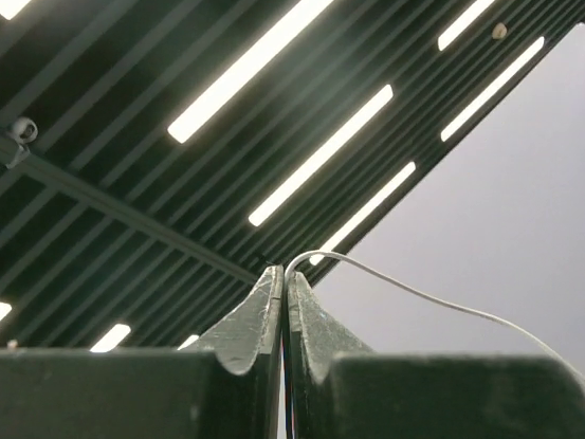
Input: For the spot at 33,186 and the spot at 405,336, which is farther from the camera?
Output: the spot at 33,186
Input: Which has the larger depth value, the spot at 329,180 or the spot at 10,329?
Output: the spot at 329,180
Input: ok so the spot at 396,55 and the spot at 310,235, which one is further away from the camera in this shot
Output: the spot at 310,235
Input: Tell me if the spot at 377,188 is nearer to the camera than 4 ft. (Y/N)
Output: N
Input: how far between the spot at 405,336 and the spot at 396,55
Use feet.
Output: about 6.5 ft
